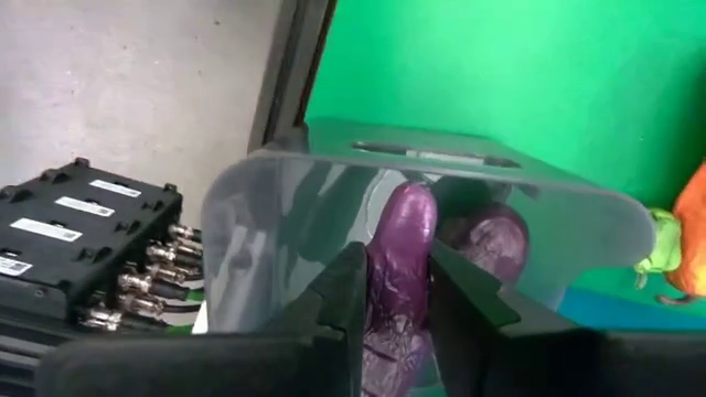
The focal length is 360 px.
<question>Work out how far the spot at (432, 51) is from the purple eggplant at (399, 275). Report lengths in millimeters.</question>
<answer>120 mm</answer>
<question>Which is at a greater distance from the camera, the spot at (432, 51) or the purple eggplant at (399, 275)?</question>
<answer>the spot at (432, 51)</answer>
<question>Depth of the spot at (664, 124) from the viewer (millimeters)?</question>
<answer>179 mm</answer>
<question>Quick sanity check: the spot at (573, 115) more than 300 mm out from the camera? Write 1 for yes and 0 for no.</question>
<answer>0</answer>
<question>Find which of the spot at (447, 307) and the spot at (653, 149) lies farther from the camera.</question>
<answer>the spot at (653, 149)</answer>
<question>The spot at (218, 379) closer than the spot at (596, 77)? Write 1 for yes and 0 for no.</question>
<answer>1</answer>
